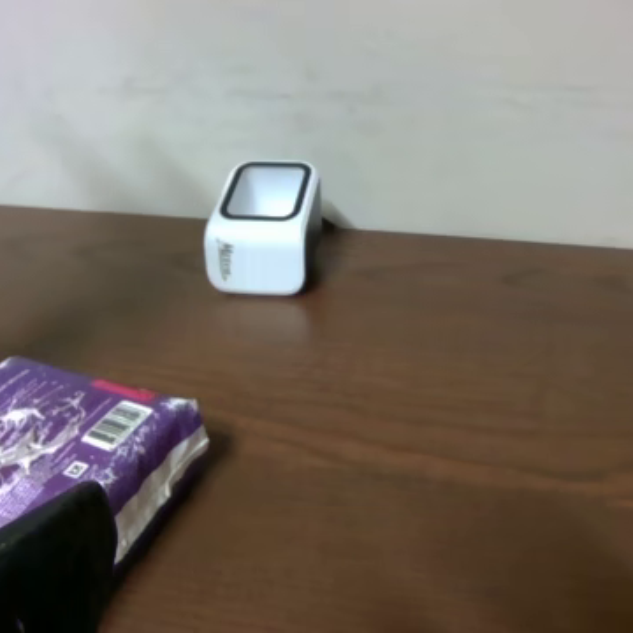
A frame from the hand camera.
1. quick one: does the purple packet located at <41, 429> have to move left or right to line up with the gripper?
right
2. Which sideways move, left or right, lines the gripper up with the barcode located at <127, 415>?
left
